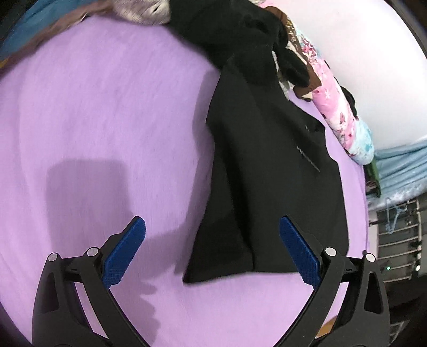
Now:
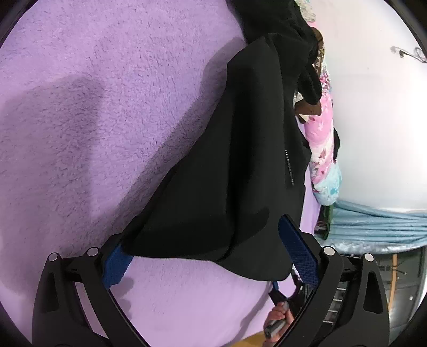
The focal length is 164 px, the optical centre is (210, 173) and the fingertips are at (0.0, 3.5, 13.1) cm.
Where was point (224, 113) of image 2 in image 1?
[218, 170]
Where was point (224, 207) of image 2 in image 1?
[238, 236]
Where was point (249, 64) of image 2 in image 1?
[220, 119]
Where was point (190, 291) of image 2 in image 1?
[248, 299]
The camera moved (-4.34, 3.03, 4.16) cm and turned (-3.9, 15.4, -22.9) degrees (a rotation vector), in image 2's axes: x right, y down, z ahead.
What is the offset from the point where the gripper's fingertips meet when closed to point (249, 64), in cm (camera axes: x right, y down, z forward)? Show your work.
Same point in image 1: (220, 119)
Lens distortion: too large to triangulate
Depth: about 12.9 cm
Right of the camera: about 3.8 cm
Down from the camera: about -10.4 cm
From the fingertips = (right, down, depth) - fingertips = (3.8, -10.4, 12.9) - (0.0, 3.5, 13.1) = (3.8, -13.9, -0.2) cm
Between the fingers? no
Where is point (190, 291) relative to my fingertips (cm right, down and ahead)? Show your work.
Same point in image 1: (248, 299)
Lens distortion: large, but it mostly cancels out here
Corrected for the turn = (248, 299) rotated by (3.9, -15.4, 22.9) degrees = (156, 280)
Parallax in x = 156 - 190 = -34 px
Pixels from centre = 156 - 210 = -54 px
Depth = (focal length * move right - pixels from centre * move ahead) / parallax = (164 * (-4.34) - (-54) * 4.16) / (-34) = (-711.76 - (-224.64)) / (-34) = -487.12 / (-34) = 14.3 cm
Right of the camera: about -2.2 cm
Down from the camera: about 12.8 cm
From the fingertips = (right, down, depth) - fingertips = (-2.2, 12.8, 14.3) - (0.0, 3.5, 13.1) = (-2.2, 9.3, 1.2) cm
Between the fingers? no
